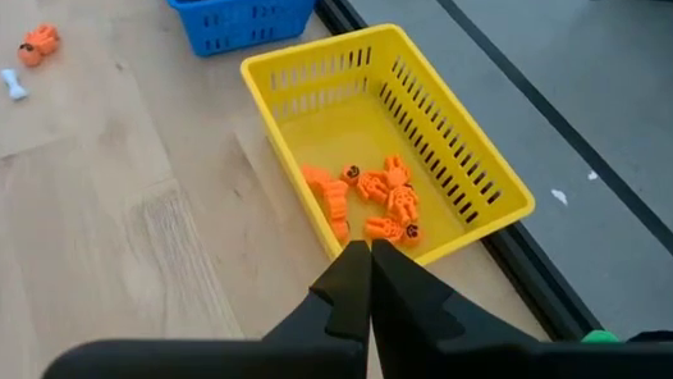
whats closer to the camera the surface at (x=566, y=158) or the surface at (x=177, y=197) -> the surface at (x=177, y=197)
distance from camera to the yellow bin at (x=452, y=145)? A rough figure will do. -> roughly 0.26 meters
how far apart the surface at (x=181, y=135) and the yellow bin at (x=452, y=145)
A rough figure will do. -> roughly 0.18 meters
